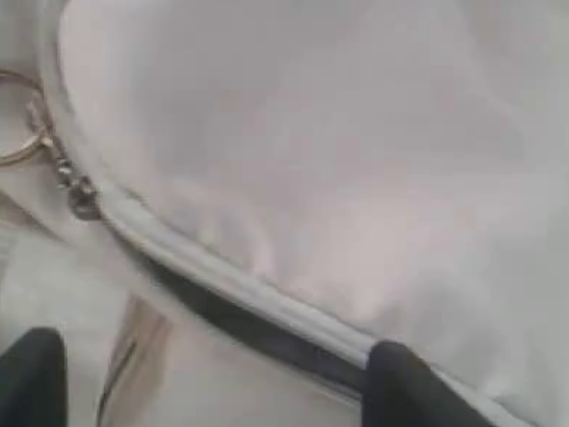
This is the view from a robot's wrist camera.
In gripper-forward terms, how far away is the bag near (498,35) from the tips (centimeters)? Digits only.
18.4
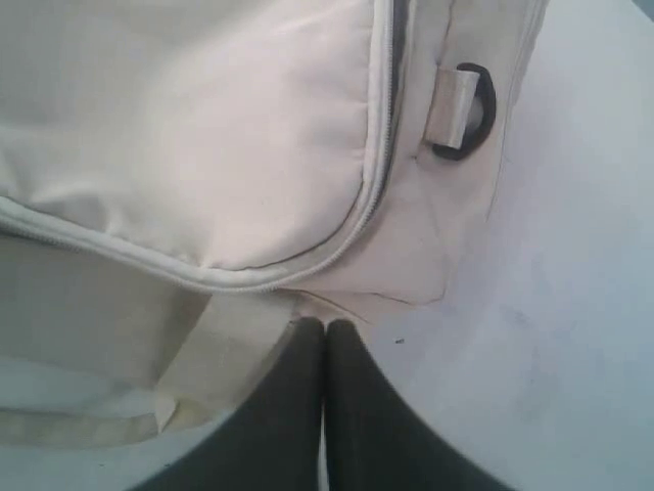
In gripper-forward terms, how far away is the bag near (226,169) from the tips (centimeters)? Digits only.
12.7
